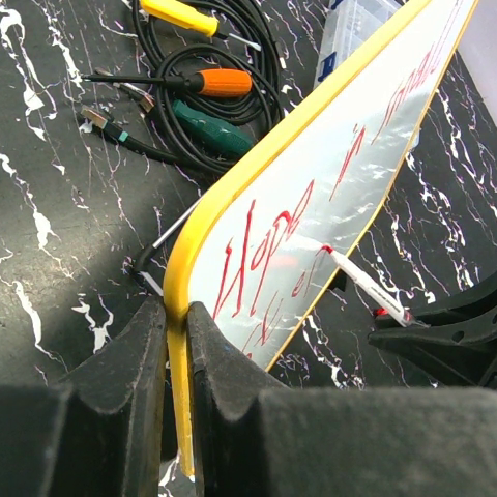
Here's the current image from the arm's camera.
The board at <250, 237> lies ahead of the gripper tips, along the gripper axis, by 2.3 cm.
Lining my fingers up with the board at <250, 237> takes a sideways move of 2.6 cm to the right.
